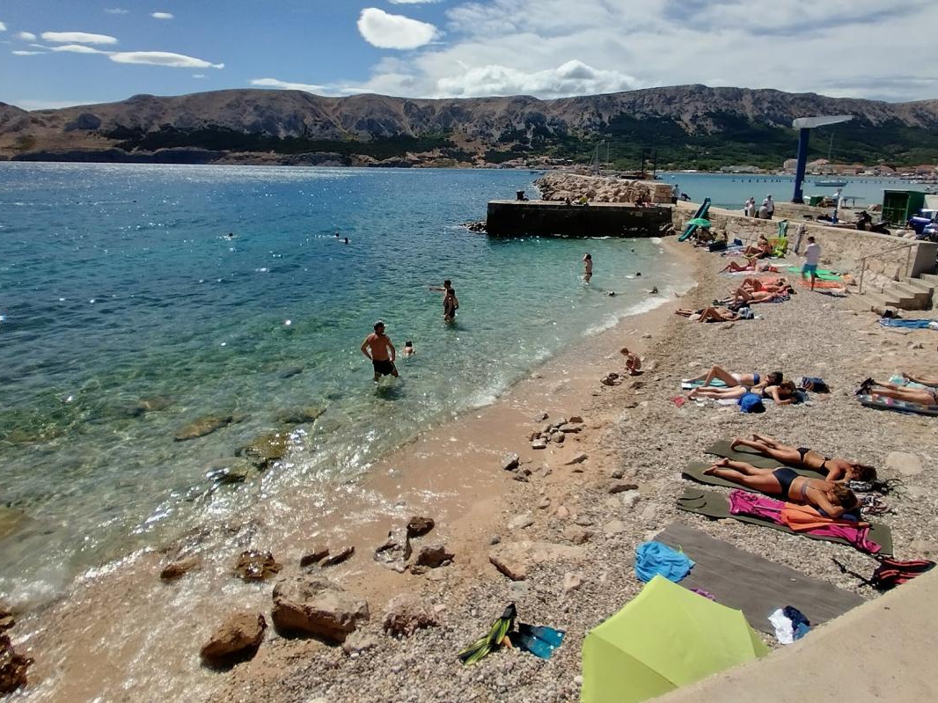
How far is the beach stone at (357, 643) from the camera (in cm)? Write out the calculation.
Opposite edges: (342, 650), (377, 635)
True span: about 36.3 cm
Span in pixels = sqrt((377 - 342)^2 + (650 - 635)^2) = 38 px
Focal length: about 570 px
Distance from the camera = focal length * true span / span in pixels = 570 * 36.3 / 38 = 544.5 cm
